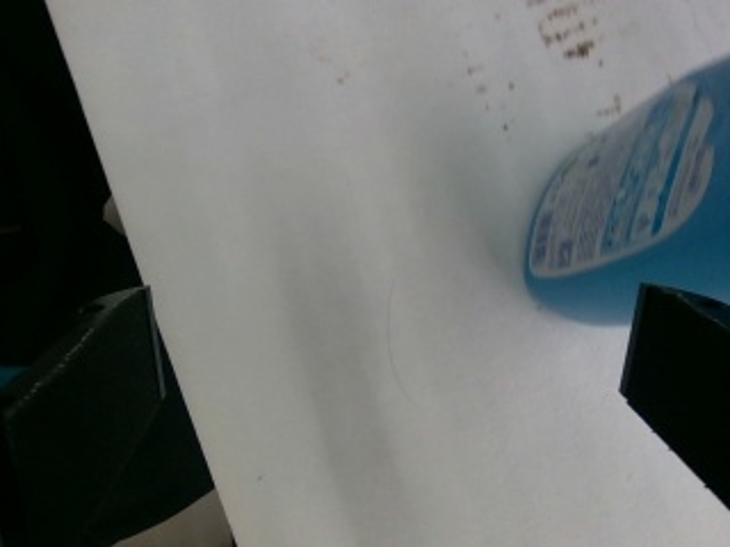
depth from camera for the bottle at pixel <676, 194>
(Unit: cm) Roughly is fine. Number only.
14

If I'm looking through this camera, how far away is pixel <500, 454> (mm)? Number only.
231

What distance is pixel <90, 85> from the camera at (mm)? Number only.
232

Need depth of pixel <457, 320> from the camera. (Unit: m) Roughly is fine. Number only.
0.23

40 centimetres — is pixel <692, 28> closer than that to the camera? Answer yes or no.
Yes

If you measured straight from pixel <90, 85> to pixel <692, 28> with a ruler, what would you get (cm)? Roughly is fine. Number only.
30

